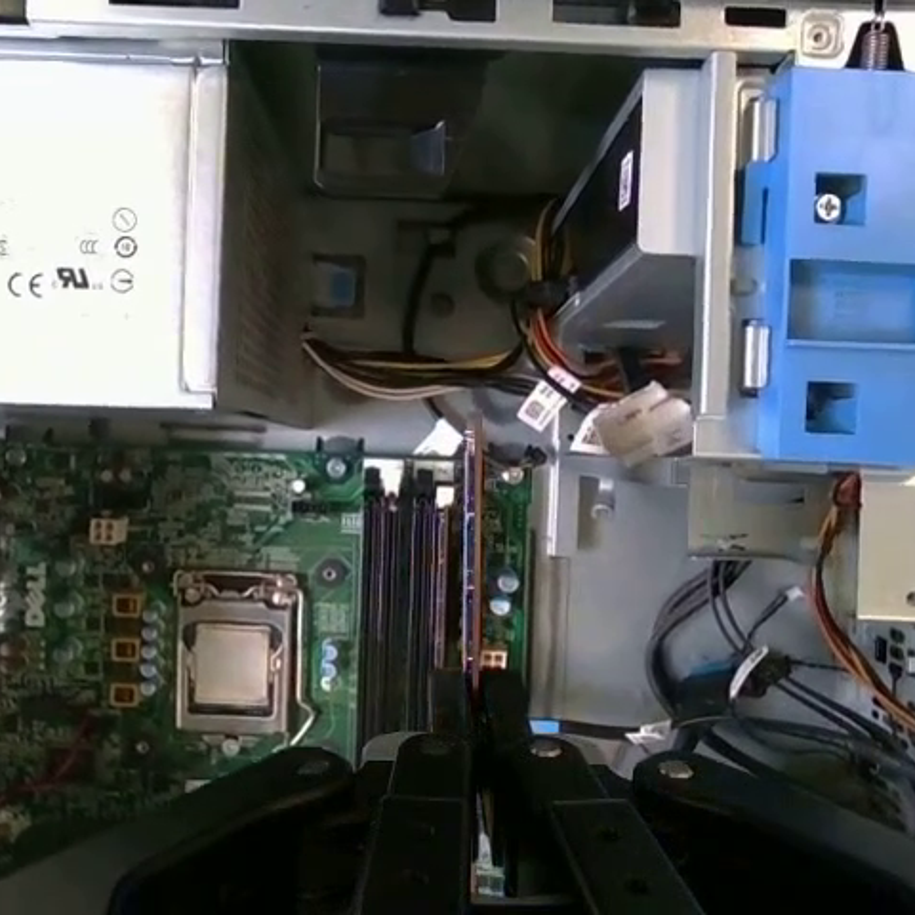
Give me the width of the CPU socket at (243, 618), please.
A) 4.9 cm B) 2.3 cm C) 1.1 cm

A

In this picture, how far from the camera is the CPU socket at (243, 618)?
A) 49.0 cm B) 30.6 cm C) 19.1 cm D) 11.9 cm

B

